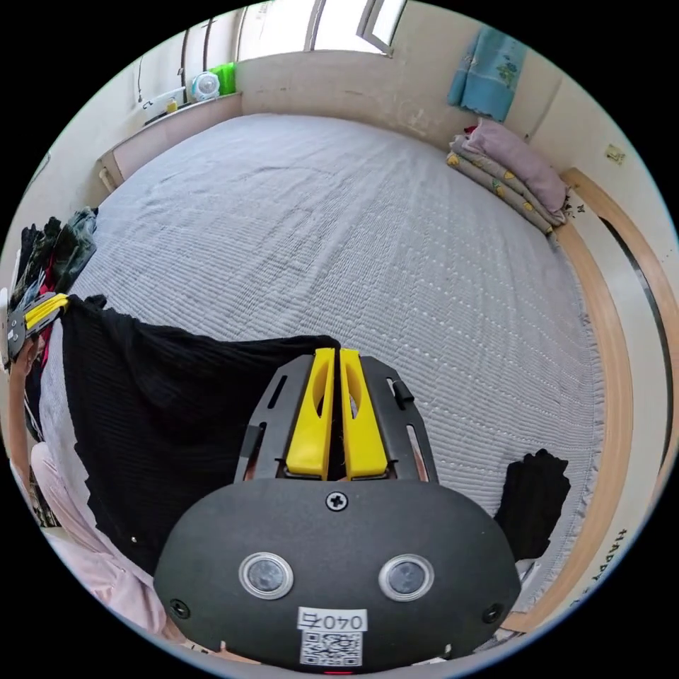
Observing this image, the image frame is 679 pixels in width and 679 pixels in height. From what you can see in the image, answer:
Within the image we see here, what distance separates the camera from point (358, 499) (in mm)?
43

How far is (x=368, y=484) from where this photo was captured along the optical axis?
47 mm

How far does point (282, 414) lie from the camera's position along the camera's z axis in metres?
0.074

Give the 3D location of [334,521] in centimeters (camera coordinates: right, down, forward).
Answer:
(-0.2, 4.5, 3.8)

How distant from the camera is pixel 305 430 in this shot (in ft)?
0.228

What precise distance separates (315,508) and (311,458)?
0.019 meters

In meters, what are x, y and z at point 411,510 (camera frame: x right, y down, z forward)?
(0.019, 0.045, 0.040)

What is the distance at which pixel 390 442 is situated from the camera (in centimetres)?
6.5

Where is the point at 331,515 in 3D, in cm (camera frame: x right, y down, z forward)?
(-0.2, 4.4, 4.0)

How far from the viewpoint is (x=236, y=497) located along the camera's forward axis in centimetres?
4.1

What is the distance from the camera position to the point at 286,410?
75 millimetres

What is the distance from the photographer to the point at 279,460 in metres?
0.058

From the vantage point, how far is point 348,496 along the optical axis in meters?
0.044
